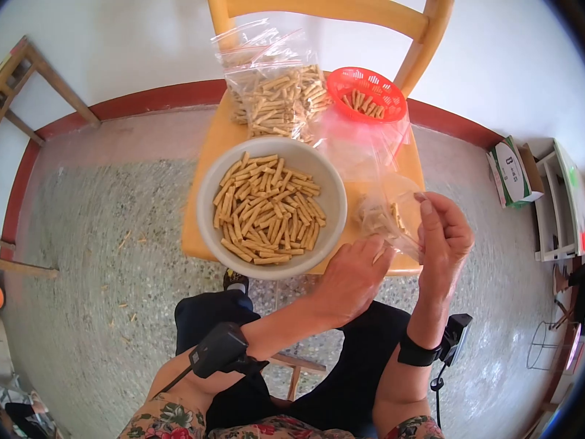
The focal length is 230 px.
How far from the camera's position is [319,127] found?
0.381 meters

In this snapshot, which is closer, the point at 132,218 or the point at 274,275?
the point at 274,275

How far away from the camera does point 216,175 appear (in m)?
0.297

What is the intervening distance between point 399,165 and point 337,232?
0.666 feet

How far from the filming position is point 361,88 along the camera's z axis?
0.413 meters

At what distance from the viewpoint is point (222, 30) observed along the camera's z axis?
28.4 cm

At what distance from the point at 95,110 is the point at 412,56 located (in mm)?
1409

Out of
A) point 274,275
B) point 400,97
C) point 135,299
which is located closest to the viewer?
point 274,275

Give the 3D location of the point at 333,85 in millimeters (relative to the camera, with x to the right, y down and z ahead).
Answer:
(82, -255, 373)

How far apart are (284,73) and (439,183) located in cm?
84.4

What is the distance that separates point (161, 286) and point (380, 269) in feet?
2.434

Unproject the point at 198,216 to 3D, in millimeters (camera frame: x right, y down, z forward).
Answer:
(-118, -3, 267)

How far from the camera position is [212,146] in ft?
1.224

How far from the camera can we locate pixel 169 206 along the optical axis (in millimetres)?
759

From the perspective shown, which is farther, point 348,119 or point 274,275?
point 348,119

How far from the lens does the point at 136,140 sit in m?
0.805

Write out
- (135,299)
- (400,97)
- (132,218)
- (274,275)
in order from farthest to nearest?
1. (132,218)
2. (135,299)
3. (400,97)
4. (274,275)

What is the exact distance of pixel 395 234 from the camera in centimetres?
29.6

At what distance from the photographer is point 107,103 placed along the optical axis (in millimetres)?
753

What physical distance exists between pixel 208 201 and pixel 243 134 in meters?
0.160

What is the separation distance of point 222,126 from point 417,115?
0.972m

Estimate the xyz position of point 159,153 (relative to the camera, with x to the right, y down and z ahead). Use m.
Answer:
(-0.559, -0.280, 0.805)
